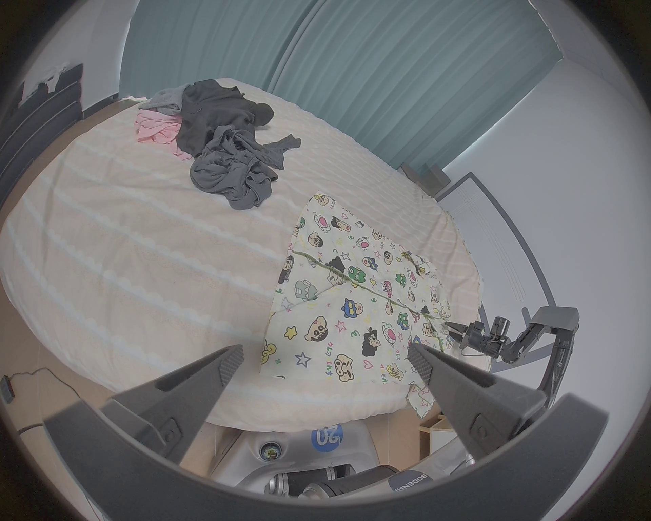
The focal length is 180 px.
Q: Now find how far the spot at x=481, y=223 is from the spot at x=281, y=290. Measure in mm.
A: 1440mm
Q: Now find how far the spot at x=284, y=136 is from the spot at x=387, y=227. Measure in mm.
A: 538mm
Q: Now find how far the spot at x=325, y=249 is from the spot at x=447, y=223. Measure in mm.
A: 925mm
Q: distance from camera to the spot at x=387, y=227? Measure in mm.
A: 624mm
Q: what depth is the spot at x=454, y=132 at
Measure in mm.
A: 1149mm
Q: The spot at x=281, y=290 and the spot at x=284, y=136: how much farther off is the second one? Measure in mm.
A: 295mm
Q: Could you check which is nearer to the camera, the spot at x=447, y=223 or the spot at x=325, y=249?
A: the spot at x=325, y=249
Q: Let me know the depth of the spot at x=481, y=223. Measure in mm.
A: 996mm
